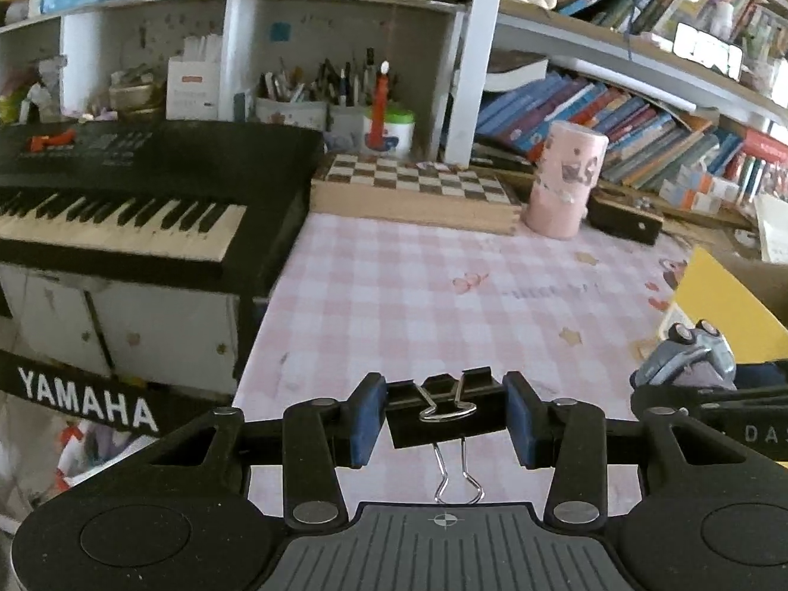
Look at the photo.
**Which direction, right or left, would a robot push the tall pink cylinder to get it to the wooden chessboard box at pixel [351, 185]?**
Left

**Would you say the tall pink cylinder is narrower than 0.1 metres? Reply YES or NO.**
YES

